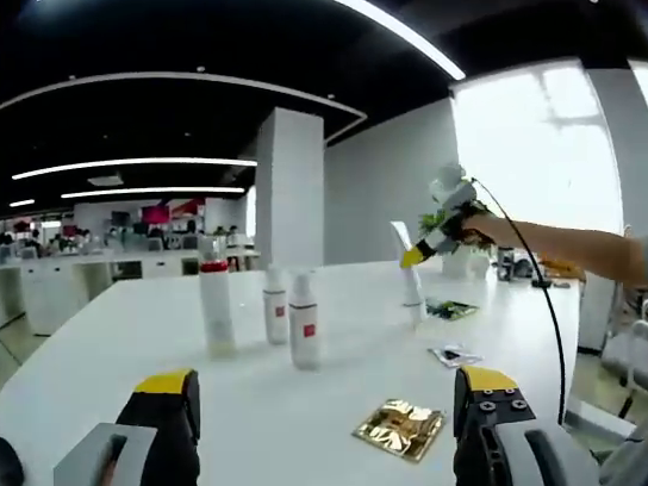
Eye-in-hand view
Answer this for the image: the surface at column 338, row 296 closer to the camera than the surface at column 377, row 285? Return a boolean.

true

Which of the surface at column 361, row 179 and the surface at column 225, row 430 is at the front, depth-wise?

the surface at column 225, row 430

What depth does the camera see the surface at column 280, row 85 at, in m?

2.52 m

Which object has the greater depth, the surface at column 167, row 269 or the surface at column 288, row 265?

the surface at column 288, row 265

